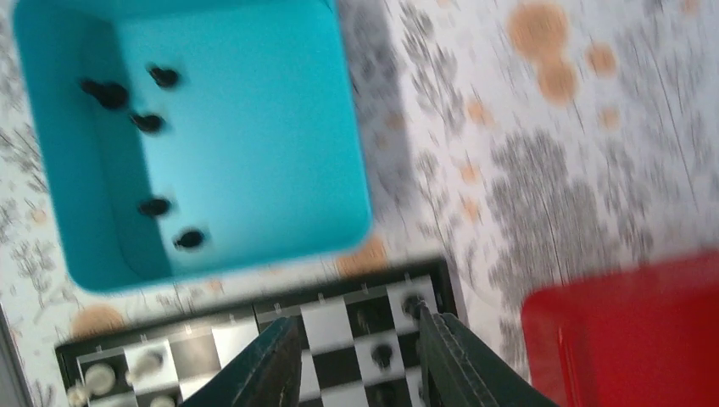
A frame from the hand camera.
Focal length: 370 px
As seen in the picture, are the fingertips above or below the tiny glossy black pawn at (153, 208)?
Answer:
below
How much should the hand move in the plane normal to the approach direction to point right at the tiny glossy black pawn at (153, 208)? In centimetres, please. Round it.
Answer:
left by 15 cm; down by 4 cm
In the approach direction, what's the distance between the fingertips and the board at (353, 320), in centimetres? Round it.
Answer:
13 cm
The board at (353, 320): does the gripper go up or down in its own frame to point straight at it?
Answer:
down
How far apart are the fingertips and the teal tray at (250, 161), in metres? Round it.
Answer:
0.20 m
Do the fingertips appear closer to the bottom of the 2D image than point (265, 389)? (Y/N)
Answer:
N
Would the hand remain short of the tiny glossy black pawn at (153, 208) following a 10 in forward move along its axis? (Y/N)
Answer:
N
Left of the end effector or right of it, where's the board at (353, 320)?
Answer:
left
